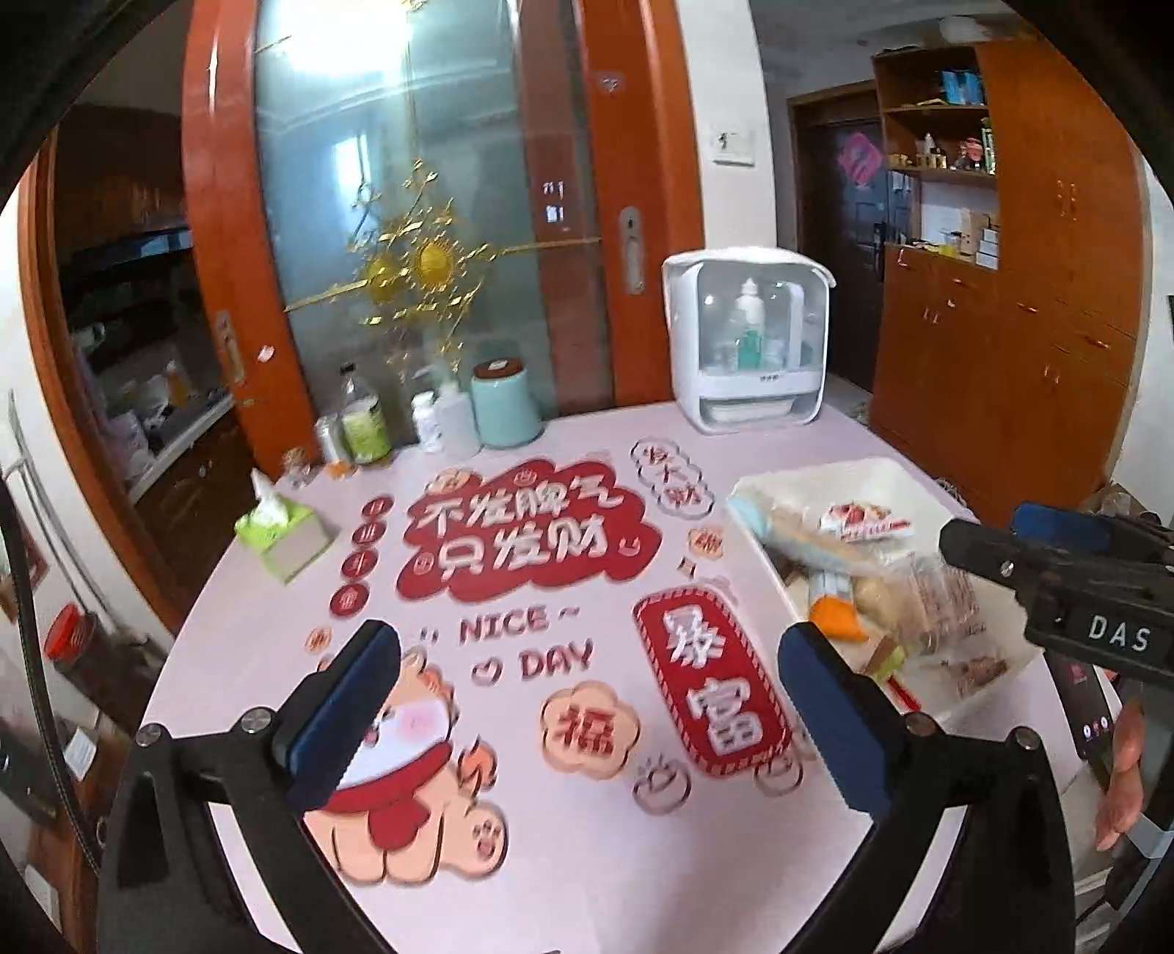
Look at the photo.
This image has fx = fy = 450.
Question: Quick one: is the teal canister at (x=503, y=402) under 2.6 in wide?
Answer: No.

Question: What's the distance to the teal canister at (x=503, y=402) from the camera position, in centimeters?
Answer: 71.8

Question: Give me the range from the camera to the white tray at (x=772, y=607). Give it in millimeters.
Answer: 353

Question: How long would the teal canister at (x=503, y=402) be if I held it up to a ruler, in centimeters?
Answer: 15.3

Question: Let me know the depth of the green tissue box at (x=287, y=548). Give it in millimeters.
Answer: 513

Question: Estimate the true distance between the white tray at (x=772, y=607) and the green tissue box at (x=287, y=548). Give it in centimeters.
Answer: 58.4

